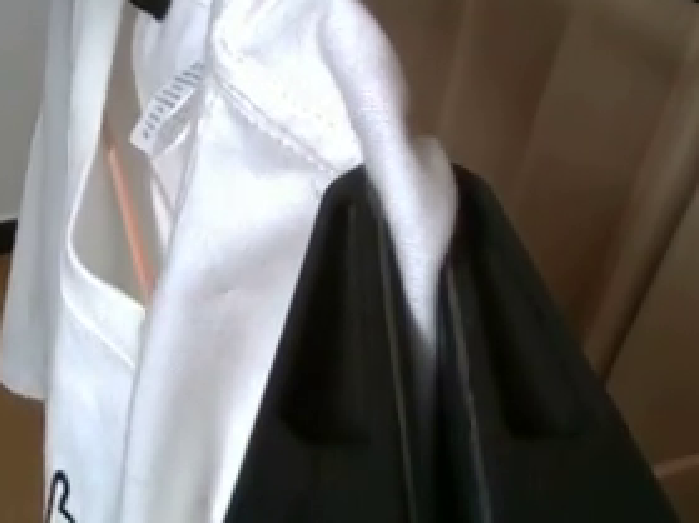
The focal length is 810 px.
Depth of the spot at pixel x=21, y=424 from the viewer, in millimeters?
Roughly 1545 mm.
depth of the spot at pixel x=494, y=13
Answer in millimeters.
Roughly 953 mm.
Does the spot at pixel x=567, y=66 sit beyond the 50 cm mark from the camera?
Yes.
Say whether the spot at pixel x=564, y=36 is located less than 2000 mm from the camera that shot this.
Yes.
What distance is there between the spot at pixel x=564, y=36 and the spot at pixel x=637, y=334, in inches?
Roughly 12.6 in.
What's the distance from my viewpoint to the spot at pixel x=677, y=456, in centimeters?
Roughly 87.5 cm.
